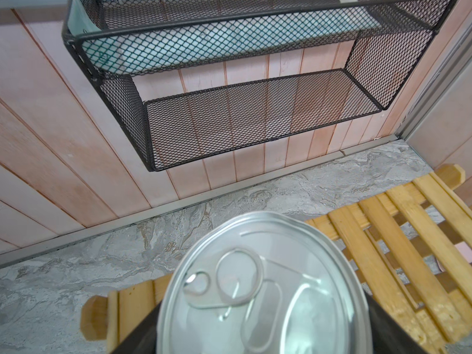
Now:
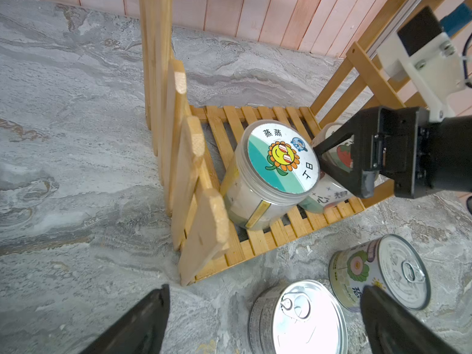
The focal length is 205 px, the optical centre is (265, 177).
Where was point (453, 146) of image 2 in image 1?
moved
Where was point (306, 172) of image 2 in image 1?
out of view
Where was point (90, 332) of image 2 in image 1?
out of view
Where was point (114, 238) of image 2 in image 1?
out of view
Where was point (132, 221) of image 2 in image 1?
out of view
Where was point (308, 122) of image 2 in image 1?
hidden
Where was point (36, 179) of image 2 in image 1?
out of view
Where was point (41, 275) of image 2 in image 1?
out of view
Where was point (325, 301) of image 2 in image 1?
out of view
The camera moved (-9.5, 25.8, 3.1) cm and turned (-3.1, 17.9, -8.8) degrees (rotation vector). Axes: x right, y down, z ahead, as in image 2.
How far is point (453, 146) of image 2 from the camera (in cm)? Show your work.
In image 1: it moved, so can't triangulate
Depth ≈ 15.3 cm
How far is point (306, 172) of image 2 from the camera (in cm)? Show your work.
In image 1: out of view, so can't triangulate
Depth ≈ 19.1 cm
